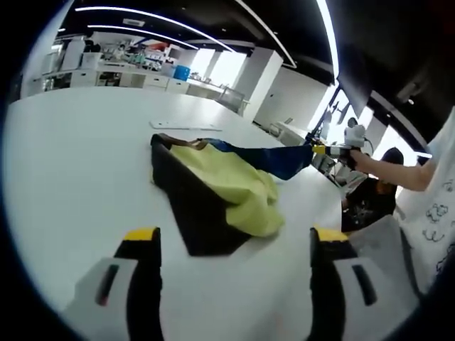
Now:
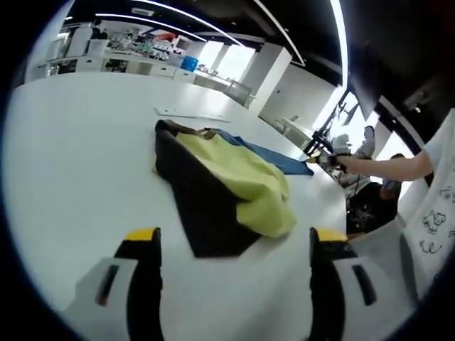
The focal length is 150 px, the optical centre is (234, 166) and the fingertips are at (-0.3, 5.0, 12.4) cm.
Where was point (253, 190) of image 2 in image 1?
[240, 194]
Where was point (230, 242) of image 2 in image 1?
[223, 242]
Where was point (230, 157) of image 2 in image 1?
[220, 165]
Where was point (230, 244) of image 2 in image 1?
[223, 244]
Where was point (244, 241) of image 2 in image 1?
[236, 241]
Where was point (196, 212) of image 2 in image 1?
[190, 216]
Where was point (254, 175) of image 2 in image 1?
[240, 181]
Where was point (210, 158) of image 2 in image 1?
[201, 167]
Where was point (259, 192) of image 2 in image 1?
[245, 197]
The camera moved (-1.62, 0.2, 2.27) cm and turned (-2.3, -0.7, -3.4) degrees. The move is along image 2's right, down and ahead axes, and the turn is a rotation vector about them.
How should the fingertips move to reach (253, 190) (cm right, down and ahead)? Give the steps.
Match in image 1: (240, 194)
Lens distortion: small
With the camera's turn undone = (240, 194) rotated by (2.3, 0.7, 3.4) degrees = (240, 188)
Disparity in x = 240 - 253 = -13 px
Pixels from centre = 240 - 234 = 6 px
Depth = (focal length · move right - pixels from centre · move ahead) / disparity = (150 · (-1.62) - 6 · 2.27) / (-13) = (-243 - 13.62) / (-13) = -256.62 / (-13) = 19.7 cm
Right of the camera = (x - centre x) · depth / focal length = (253 - 234) · 19.7 / 150 = 2.5 cm
Down from the camera = (y - centre y) · depth / focal length = (190 - 166) · 19.7 / 150 = 3.2 cm
From the fingertips = (right, down, depth) - fingertips = (2.5, 3.2, 19.7) - (-0.3, 5.0, 12.4) = (2.8, -1.8, 7.3) cm
Would closing now pinch that exact spot? no
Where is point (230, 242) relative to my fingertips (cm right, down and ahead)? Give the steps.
Match in image 1: (223, 242)
Lens distortion: too large to triangulate
Depth ≈ 16.5 cm
Right of the camera ≈ -0.4 cm
Down from the camera ≈ 9.3 cm
From the fingertips = (right, down, depth) - fingertips = (-0.4, 9.3, 16.5) - (-0.3, 5.0, 12.4) = (-0.1, 4.3, 4.1) cm
Would closing now pinch that exact spot? no
